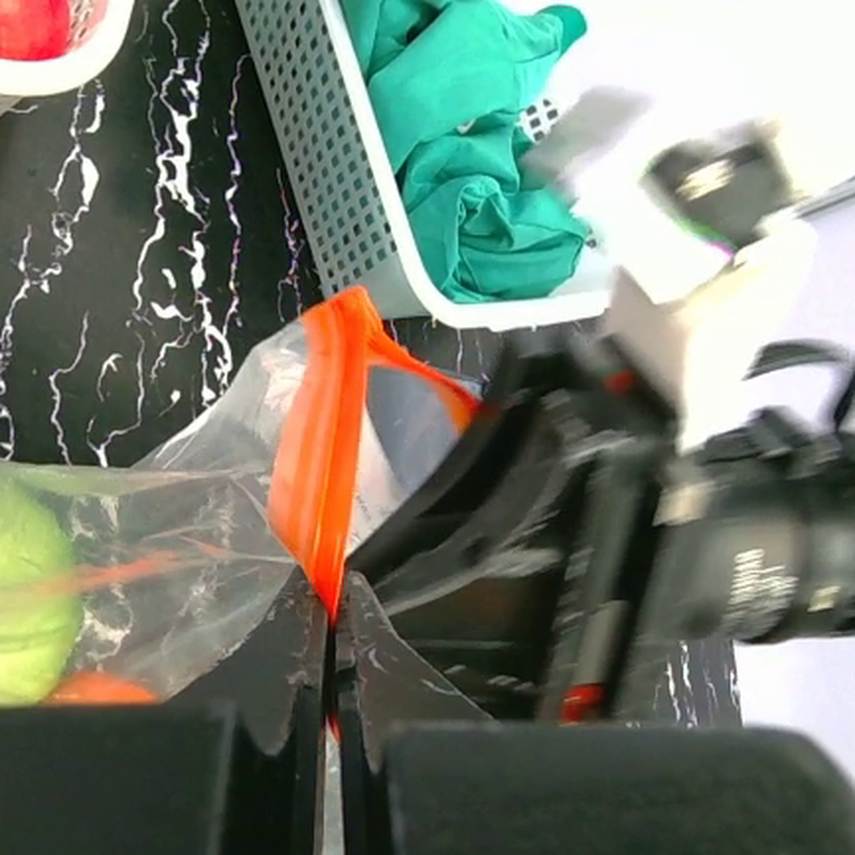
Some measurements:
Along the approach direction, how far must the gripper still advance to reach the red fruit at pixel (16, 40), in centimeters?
approx. 23.7 centimeters
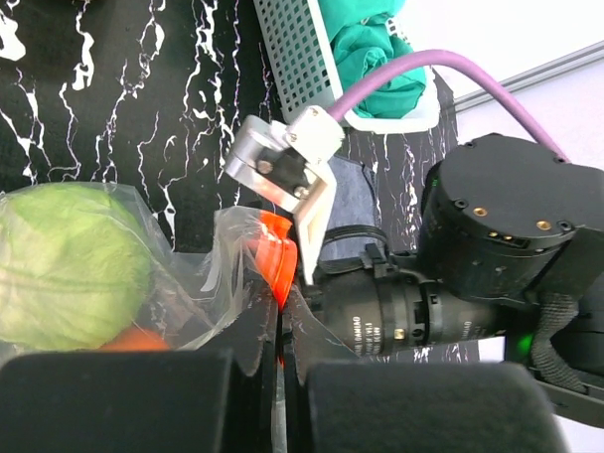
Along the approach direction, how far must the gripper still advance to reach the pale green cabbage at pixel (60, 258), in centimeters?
approx. 4.5 centimeters
